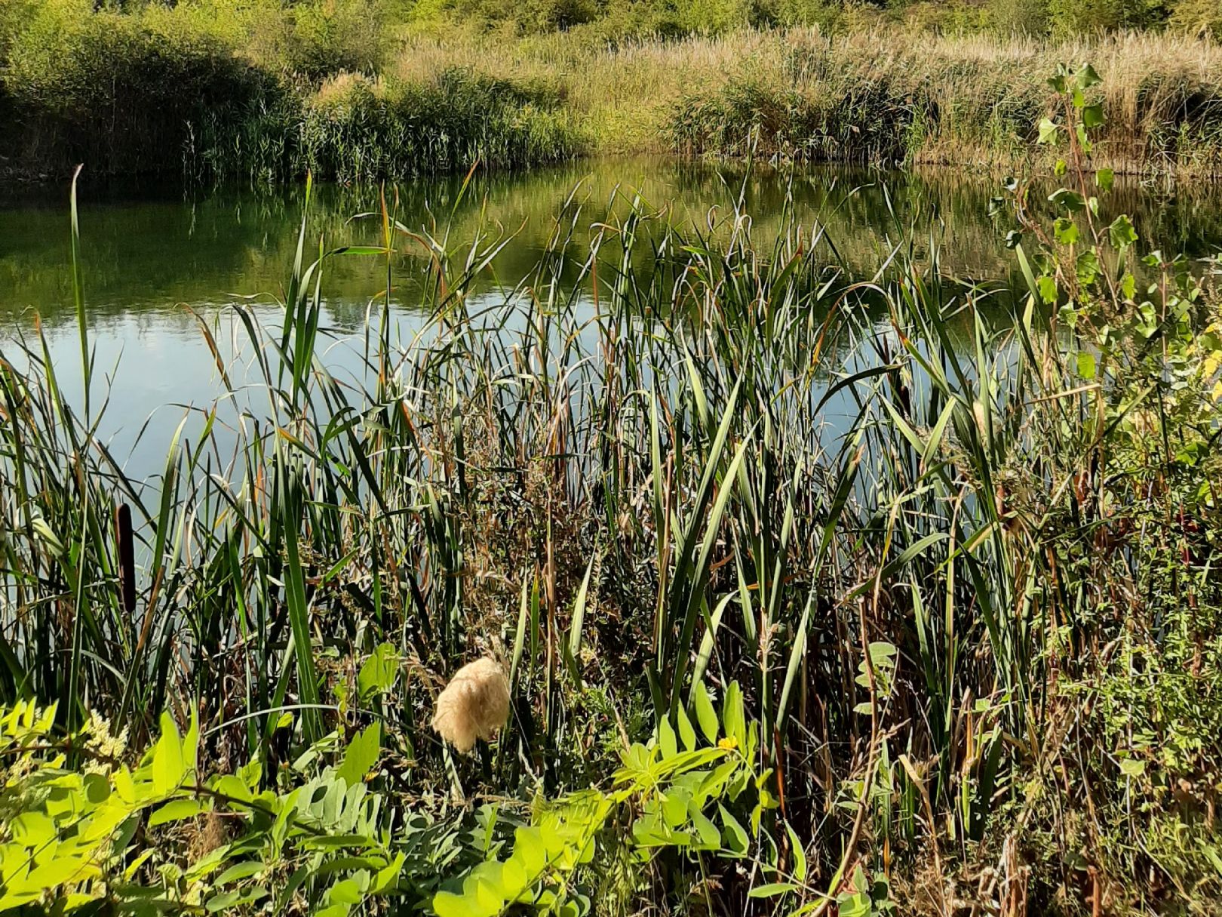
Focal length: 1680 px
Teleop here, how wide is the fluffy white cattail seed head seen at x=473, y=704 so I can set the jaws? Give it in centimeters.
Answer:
It's about 8.9 cm across.
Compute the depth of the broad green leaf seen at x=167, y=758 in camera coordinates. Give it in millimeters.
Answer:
Roughly 1945 mm.
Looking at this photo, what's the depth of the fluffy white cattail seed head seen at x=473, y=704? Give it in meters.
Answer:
It's 2.221 m away.
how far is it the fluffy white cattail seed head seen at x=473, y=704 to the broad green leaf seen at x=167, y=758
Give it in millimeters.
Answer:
Looks like 431 mm.
